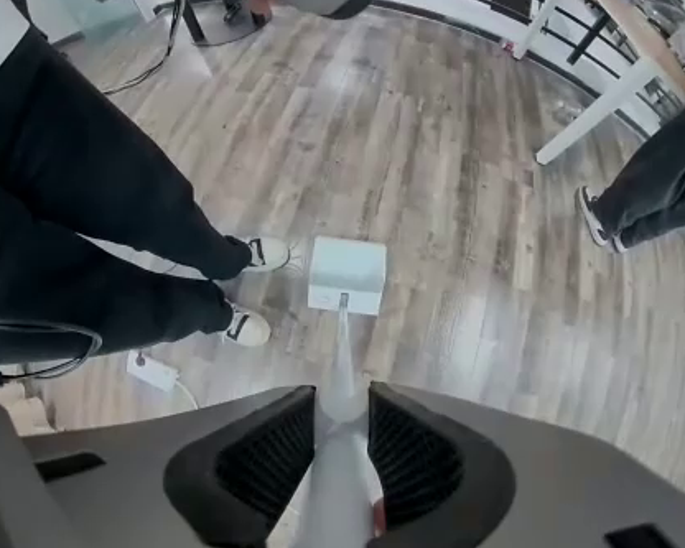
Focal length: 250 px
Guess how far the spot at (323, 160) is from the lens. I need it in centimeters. 92.5
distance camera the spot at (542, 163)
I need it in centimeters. 96.5
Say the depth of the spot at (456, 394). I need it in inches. 32.1
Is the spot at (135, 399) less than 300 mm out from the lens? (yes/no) No.
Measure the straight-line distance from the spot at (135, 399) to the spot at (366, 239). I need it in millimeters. 1107
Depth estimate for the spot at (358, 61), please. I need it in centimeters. 102.2
